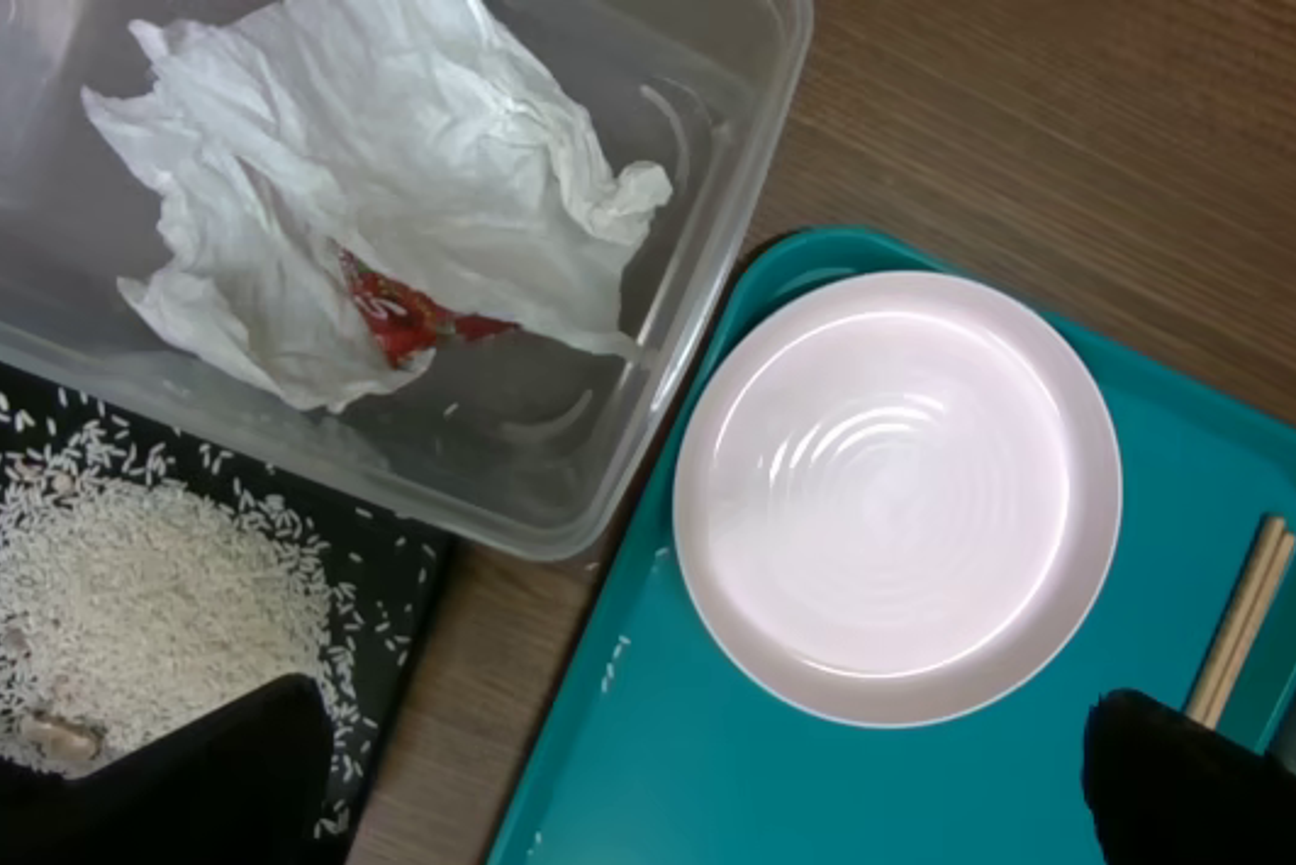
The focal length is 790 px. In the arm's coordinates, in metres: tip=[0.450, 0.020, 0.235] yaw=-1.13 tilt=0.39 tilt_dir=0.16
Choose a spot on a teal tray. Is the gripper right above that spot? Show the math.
Teal tray: at (690, 780)
Spot straight below the gripper: (645, 479)
Offset right in the image ~ 0.020 m
Offset up in the image ~ -0.133 m
Image right, in the arm's axes = (cos(yaw), sin(yaw)) = (cos(-1.13), sin(-1.13)) = (0.427, -0.904)
Image up, in the arm's axes = (-sin(yaw), cos(yaw)) = (0.904, 0.427)
Move = offset right * image right + offset up * image up = 0.020 * (0.427, -0.904) + (-0.133) * (0.904, 0.427) = (-0.112, -0.075) m
Target = tip + move = (0.450, 0.020) + (-0.112, -0.075) = (0.338, -0.055) m
Distance to move = sqrt((-0.112)**2 + (-0.075)**2) = 0.135 m
Lined up (within 0.02 m)? 0.135 >= 0.02, so no
